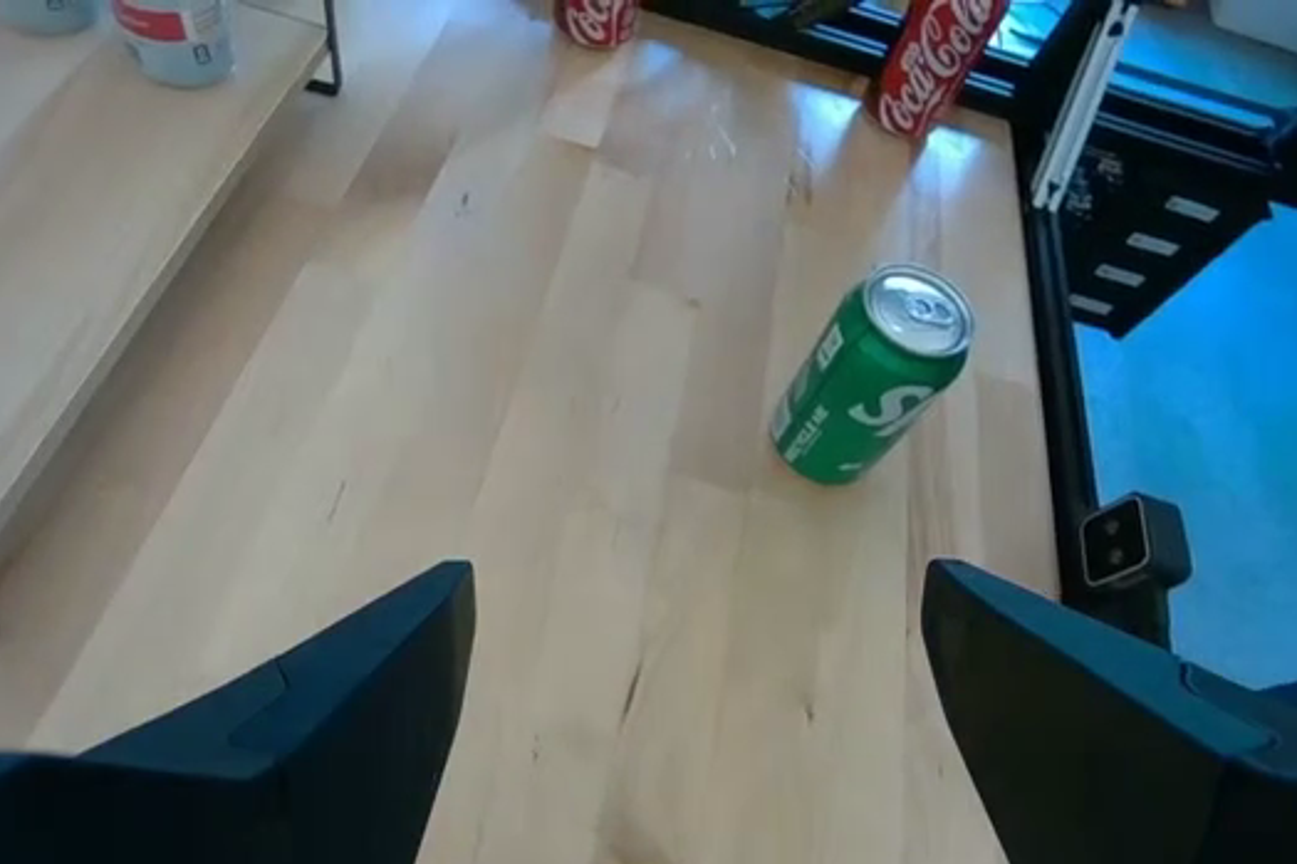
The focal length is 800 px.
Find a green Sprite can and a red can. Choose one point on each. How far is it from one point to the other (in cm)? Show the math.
Green Sprite can: at (887, 360), depth ≈ 36.3 cm
Red can: at (924, 45), depth ≈ 58.4 cm
Offset in the image plane ≈ 27.8 cm
Depth offset = 58.4 − 36.3 = 22.1 cm
Total distance = √(offset in the image plane² + depth offset²) = √(27.8² + 22.1²) = 35.5 cm
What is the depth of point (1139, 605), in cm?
41.6
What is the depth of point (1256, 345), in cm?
201.3
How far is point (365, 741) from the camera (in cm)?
7.3
